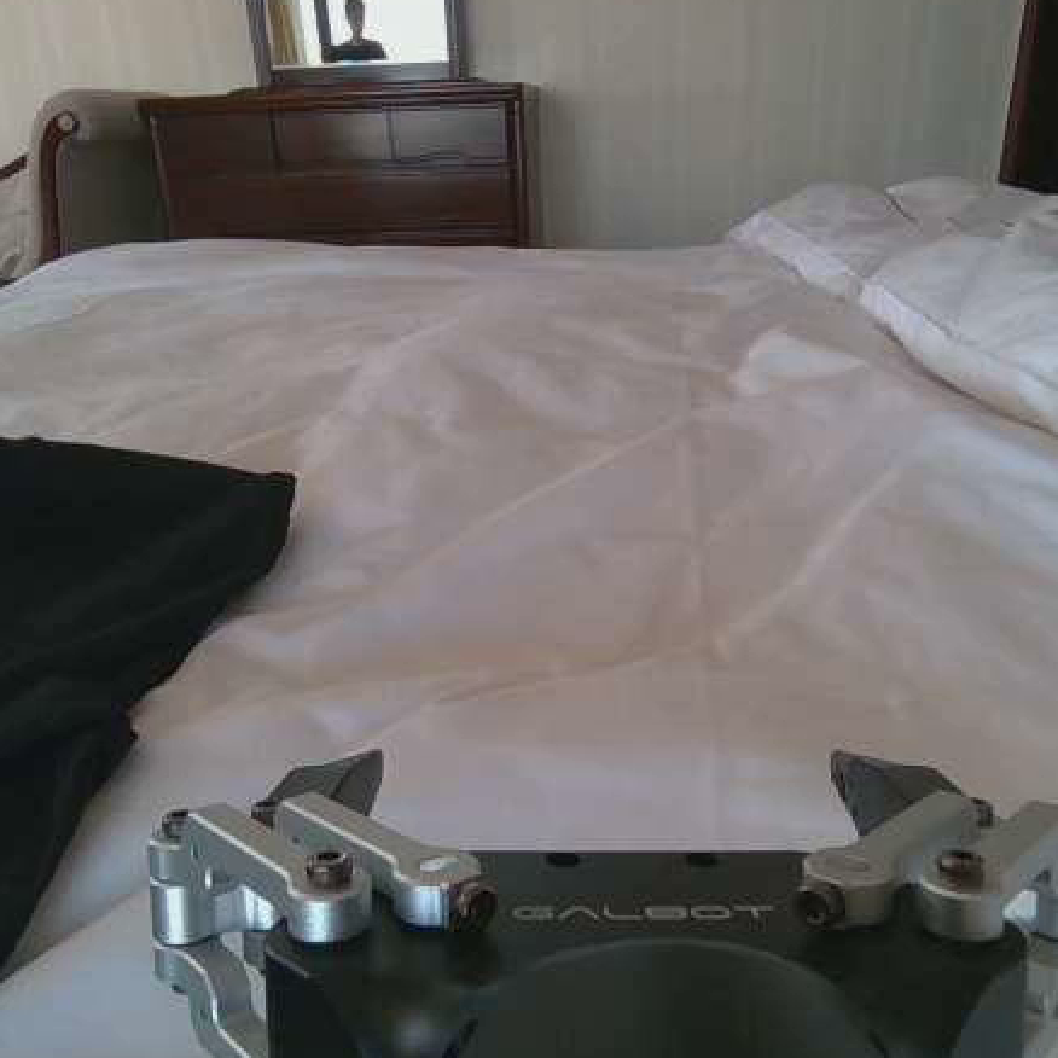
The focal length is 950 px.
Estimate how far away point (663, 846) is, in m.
0.277
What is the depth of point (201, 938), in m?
0.160
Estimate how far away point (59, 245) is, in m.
2.747
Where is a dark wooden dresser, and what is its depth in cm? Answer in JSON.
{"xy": [378, 160], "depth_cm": 282.1}
